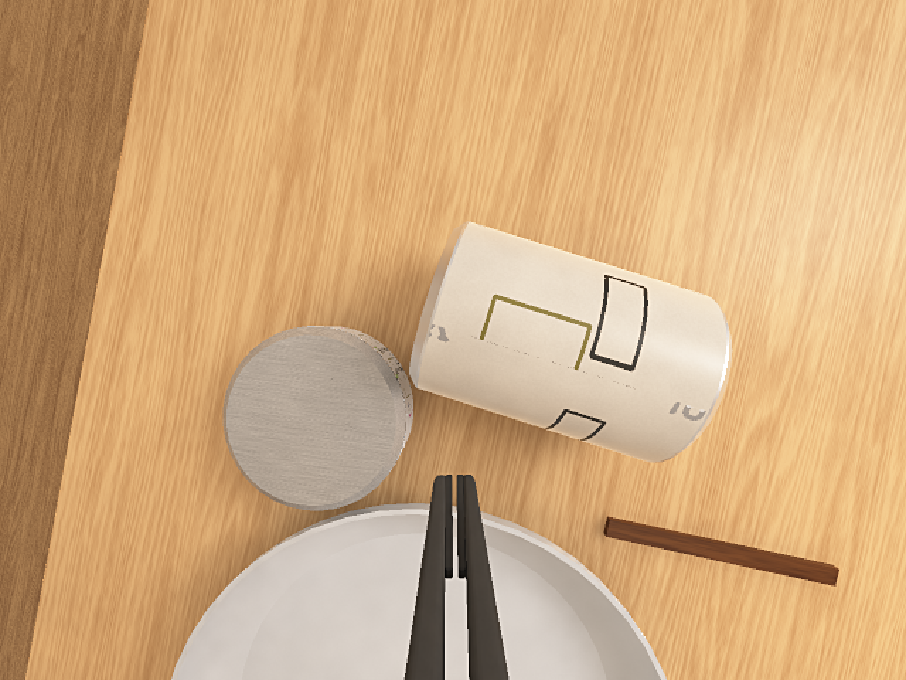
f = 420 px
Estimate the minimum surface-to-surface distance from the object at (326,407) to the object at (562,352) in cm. 0.8 cm
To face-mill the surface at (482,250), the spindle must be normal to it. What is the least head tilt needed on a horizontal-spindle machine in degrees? 52 degrees
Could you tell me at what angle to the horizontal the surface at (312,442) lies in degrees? 0 degrees
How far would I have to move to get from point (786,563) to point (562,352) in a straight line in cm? 18.4 cm
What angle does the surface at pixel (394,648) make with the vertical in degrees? 90 degrees
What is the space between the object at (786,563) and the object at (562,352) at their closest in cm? 4.9 cm
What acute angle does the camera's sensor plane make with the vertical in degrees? 88 degrees
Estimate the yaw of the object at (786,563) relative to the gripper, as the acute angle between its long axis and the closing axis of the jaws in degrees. 12 degrees
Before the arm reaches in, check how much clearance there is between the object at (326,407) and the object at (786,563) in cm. 11.2 cm
